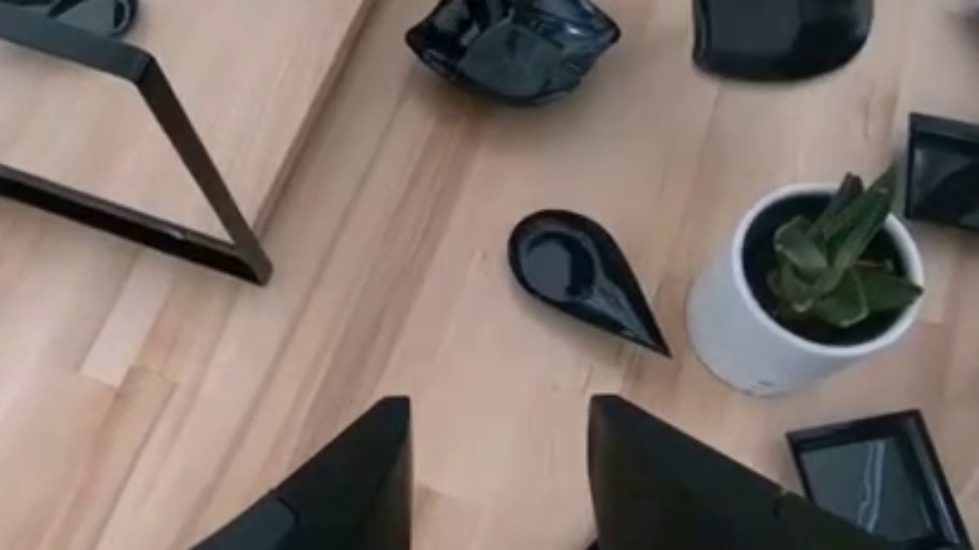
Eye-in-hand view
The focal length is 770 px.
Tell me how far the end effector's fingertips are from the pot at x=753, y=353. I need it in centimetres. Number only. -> 24.8
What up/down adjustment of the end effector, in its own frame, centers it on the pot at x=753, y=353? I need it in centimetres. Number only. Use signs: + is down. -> 7.5
